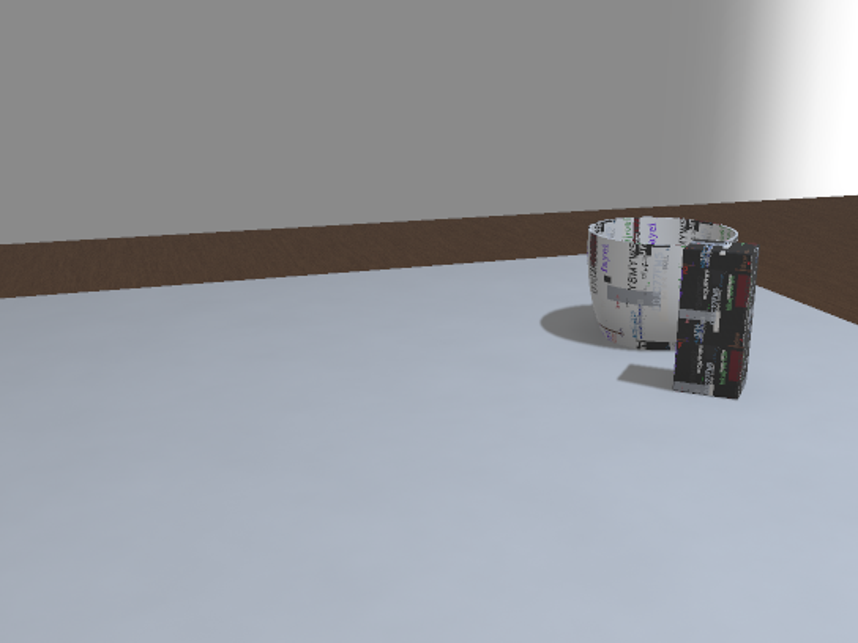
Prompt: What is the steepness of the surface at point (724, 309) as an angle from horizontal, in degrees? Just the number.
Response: 90

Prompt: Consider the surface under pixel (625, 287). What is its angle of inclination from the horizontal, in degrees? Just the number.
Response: 84

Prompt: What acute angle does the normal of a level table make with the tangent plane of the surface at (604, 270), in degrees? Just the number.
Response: 3

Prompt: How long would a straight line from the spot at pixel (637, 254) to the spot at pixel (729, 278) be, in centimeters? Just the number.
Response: 10.6

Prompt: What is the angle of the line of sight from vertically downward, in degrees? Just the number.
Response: 74

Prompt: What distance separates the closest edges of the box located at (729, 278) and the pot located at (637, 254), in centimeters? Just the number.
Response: 4.3

